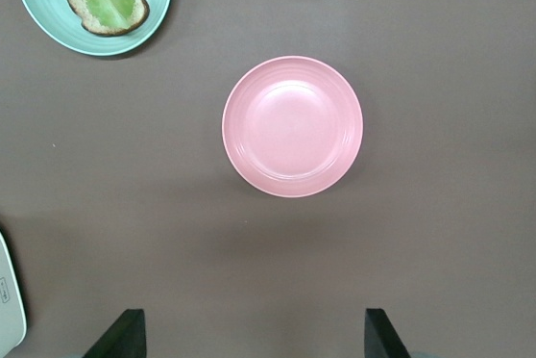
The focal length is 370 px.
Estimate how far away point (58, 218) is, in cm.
56.6
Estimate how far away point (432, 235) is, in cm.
58.3
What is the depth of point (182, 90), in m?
0.53
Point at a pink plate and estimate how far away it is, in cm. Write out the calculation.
Position in the image: (292, 125)
Endpoints: (292, 56), (292, 197)
Size in pixels = 197 - 56 = 141 px
Real size: about 19.7 cm
Depth = focal length * real size / size in pixels = 370 * 19.7 / 141 = 51.7 cm
